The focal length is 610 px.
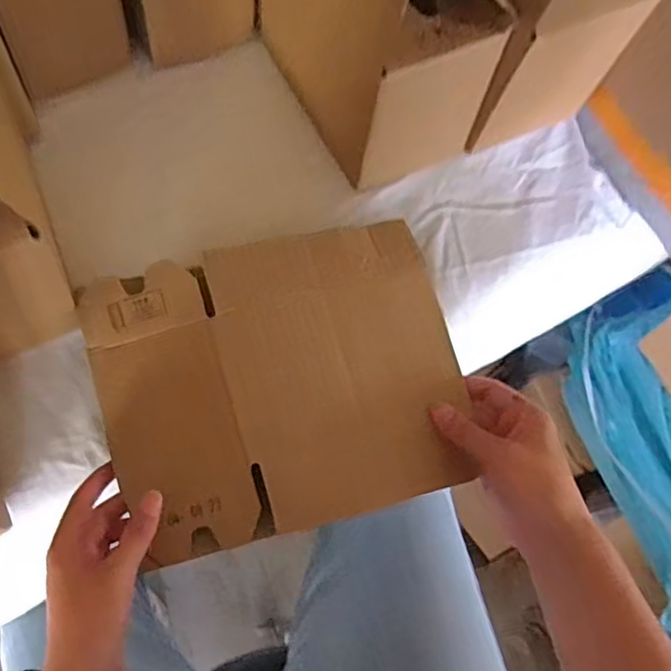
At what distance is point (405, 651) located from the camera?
488 mm

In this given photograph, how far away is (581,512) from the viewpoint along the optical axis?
410mm

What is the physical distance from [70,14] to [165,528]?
40.9 centimetres

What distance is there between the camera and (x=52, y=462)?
41.5cm

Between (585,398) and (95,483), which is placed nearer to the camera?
(95,483)

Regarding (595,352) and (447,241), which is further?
(595,352)

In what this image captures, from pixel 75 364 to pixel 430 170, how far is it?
0.33 m

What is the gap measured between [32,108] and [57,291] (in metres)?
0.20

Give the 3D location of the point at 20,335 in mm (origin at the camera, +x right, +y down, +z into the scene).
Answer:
(-222, -1, 403)

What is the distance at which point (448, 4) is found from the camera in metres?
0.45

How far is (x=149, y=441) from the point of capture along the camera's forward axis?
398mm

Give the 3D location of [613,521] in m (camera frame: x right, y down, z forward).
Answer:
(0.404, 0.289, 0.970)

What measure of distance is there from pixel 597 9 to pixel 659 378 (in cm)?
42.5

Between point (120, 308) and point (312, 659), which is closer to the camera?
point (120, 308)

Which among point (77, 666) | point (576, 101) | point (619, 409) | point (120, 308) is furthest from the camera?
point (619, 409)

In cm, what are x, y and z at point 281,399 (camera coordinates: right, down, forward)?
(-4.0, 4.7, 42.6)

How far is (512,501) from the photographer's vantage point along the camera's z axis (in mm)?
424

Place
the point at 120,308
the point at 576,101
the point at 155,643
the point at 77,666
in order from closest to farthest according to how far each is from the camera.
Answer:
1. the point at 77,666
2. the point at 120,308
3. the point at 155,643
4. the point at 576,101

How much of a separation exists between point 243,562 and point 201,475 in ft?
2.11

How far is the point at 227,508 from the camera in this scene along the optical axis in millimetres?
391

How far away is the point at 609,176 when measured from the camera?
0.58 metres

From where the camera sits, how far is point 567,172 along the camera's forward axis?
22.72 inches

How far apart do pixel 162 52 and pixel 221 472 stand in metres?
0.35
